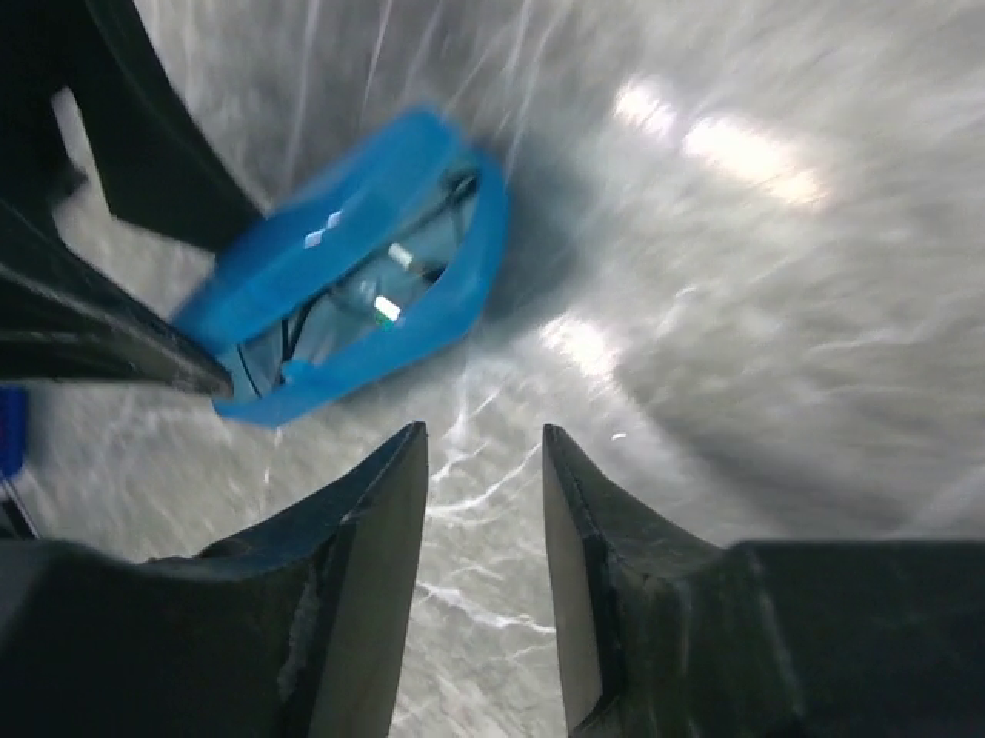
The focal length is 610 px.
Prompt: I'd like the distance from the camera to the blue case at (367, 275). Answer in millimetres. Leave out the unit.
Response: 173

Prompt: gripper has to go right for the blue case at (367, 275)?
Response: no

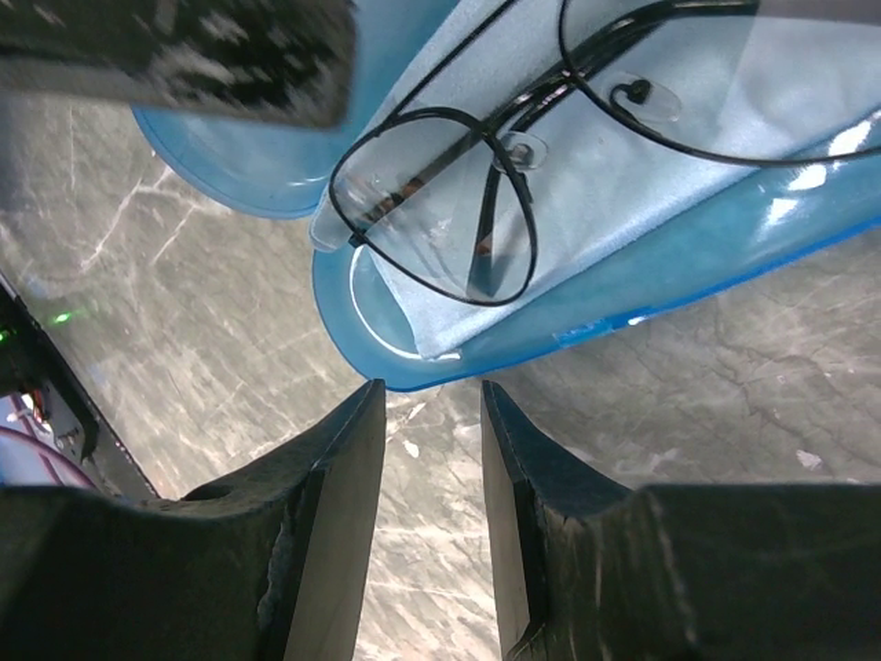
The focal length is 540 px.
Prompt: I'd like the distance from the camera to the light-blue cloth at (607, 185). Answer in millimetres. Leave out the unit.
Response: 111

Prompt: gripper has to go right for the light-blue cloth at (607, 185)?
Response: yes

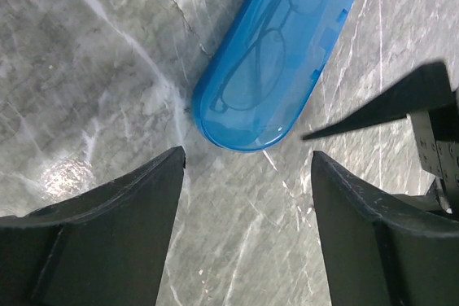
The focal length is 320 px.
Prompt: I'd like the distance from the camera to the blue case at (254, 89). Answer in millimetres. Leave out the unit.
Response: 207

